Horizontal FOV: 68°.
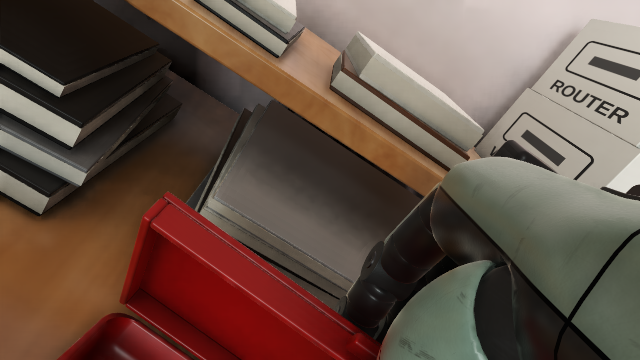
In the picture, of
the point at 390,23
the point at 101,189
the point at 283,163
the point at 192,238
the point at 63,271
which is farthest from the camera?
the point at 390,23

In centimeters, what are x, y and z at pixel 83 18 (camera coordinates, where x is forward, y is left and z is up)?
(32.1, 15.9, 10.9)

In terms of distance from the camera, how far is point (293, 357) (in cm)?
17.4

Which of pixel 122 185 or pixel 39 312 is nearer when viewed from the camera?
pixel 39 312

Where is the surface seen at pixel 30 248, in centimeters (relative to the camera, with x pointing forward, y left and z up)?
(21.6, 13.1, -3.1)

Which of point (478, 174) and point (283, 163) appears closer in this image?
point (478, 174)

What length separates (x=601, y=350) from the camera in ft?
0.19

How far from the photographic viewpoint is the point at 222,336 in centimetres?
19.1

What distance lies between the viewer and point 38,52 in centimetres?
24.6

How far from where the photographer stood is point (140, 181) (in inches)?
12.23

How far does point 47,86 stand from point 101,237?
0.08 meters

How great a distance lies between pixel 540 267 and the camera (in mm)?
74

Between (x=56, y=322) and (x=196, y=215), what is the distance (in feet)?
0.33

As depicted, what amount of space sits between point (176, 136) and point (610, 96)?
349 mm

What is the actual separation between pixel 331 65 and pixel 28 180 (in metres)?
0.23

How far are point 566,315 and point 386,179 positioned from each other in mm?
407

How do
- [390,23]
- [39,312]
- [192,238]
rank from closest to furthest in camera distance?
[192,238]
[39,312]
[390,23]

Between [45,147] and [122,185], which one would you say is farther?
[122,185]

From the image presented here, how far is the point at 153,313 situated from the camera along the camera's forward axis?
0.19m

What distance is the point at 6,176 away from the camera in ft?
0.74

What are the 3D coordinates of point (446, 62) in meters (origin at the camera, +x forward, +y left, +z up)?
(0.521, -0.138, 0.129)

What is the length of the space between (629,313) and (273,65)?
221 mm

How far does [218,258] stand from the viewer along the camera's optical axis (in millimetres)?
138
